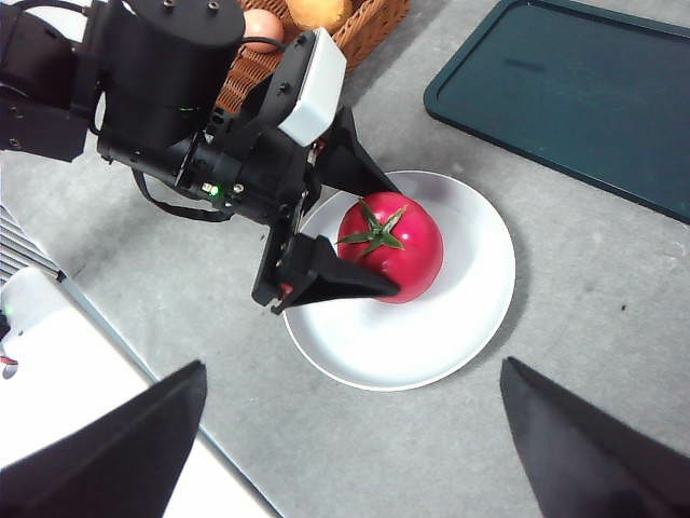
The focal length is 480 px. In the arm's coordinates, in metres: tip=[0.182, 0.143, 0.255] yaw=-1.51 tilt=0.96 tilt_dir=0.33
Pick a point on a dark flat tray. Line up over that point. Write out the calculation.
Dark flat tray: at (582, 91)
Spot straight below the gripper: (478, 484)
Offset right in the image ~ 0.124 m
Offset up in the image ~ 0.296 m
Image right, in the arm's axes = (cos(yaw), sin(yaw)) = (cos(-1.51), sin(-1.51)) = (0.061, -0.998)
Image up, in the arm's axes = (-sin(yaw), cos(yaw)) = (0.998, 0.061)
Move = offset right * image right + offset up * image up = 0.124 * (0.061, -0.998) + 0.296 * (0.998, 0.061) = (0.303, -0.106) m
Goal = tip + move = (0.182, 0.143) + (0.303, -0.106) = (0.485, 0.037) m
Length of the move = sqrt(0.303**2 + (-0.106)**2) = 0.321 m
Lined up to begin with (within 0.02 m)? 0.321 >= 0.02, so no
